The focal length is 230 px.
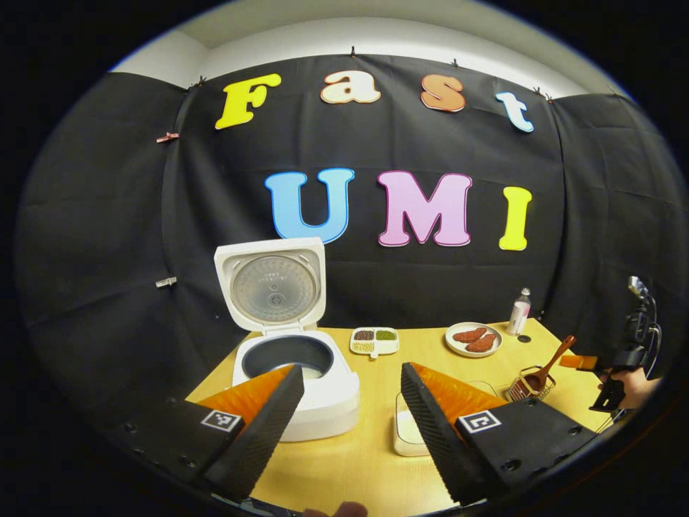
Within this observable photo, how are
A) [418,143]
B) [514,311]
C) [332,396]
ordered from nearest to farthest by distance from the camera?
[332,396], [514,311], [418,143]

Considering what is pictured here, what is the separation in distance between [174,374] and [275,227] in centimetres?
86.7

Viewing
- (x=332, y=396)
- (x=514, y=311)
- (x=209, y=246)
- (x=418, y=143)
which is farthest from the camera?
(x=209, y=246)

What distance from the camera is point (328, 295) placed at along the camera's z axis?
2.772ft

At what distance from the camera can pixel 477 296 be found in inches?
31.43

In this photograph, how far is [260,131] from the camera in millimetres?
733

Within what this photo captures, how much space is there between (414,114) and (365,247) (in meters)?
0.629

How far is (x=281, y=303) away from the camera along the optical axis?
1.715 ft

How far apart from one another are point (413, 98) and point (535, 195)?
26.76 inches

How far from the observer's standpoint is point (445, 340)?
68.4cm

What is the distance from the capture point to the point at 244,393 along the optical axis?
0.095 metres

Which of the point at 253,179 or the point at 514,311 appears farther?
the point at 253,179

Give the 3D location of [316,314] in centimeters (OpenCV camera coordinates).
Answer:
(-7.2, 16.1, 56.0)

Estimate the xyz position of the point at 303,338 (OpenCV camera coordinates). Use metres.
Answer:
(-0.099, 0.220, 0.521)

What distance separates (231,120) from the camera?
0.713 metres

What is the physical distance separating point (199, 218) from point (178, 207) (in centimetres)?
13.8

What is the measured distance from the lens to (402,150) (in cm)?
73.9

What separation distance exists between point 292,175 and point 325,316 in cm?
61.4

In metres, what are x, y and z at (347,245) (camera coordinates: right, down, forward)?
(0.011, -0.051, 0.814)

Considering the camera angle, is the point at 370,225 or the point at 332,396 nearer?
the point at 332,396

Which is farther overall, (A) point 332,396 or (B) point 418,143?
(B) point 418,143

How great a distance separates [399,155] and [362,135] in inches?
6.42

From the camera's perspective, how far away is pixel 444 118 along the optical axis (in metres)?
0.674
